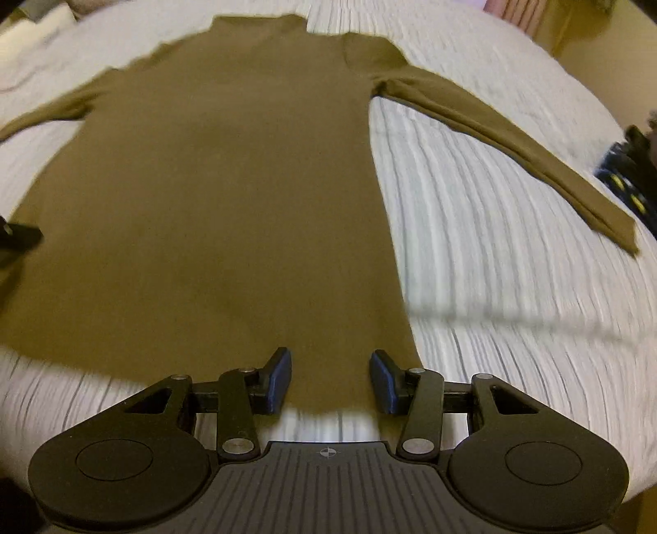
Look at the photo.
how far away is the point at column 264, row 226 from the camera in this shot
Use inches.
Estimated at 6.9 inches.

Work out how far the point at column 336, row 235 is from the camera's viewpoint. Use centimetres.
It's about 17.6 centimetres away.

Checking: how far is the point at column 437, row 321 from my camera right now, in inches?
6.0 inches.

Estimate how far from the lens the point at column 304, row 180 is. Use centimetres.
Somewhere near 19.6 centimetres.

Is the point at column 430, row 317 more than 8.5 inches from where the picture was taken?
No

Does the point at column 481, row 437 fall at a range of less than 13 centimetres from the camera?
Yes

